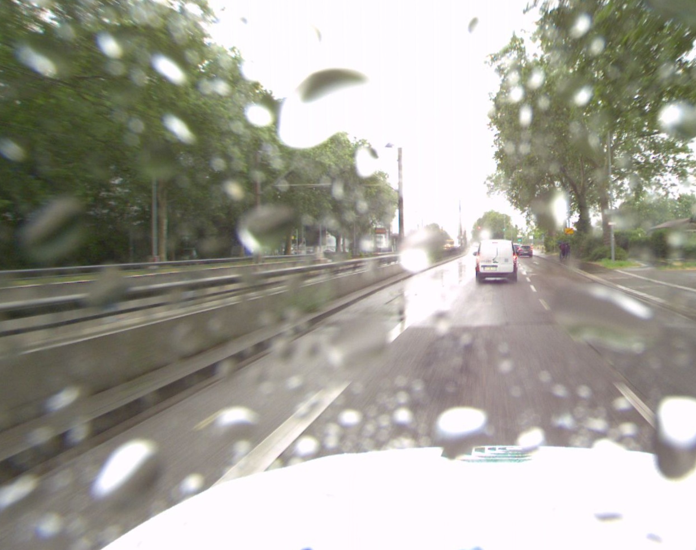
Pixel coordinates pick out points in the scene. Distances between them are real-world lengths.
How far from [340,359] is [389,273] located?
54.7ft

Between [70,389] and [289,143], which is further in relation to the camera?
[289,143]

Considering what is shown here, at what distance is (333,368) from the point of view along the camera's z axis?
281 inches

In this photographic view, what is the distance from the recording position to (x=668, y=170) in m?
37.5

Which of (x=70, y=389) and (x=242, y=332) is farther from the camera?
(x=242, y=332)

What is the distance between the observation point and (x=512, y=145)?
4191 cm

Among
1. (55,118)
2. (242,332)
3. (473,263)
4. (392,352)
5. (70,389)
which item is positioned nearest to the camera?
(70,389)

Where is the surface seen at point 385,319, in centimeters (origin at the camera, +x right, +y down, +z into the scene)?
(83, 89, 1128)

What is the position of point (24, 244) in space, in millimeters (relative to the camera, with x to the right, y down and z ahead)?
(-25458, -2689, 52506)

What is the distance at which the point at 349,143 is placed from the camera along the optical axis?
76.1 metres

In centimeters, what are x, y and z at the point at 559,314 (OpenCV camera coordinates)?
(439, 85, 1081)

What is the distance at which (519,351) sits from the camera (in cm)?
734

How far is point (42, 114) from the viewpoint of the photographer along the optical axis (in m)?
42.5

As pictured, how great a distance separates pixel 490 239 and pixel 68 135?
103 ft

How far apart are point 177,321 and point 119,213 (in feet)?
169

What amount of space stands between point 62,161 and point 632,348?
41.2 metres

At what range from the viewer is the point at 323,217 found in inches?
3192

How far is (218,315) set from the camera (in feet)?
28.6

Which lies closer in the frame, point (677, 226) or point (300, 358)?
point (300, 358)

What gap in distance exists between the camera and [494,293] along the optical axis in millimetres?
21224

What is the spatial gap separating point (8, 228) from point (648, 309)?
45249 millimetres

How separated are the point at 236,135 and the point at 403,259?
23.0 m

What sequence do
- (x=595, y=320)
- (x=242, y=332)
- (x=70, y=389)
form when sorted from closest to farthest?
(x=70, y=389) → (x=242, y=332) → (x=595, y=320)
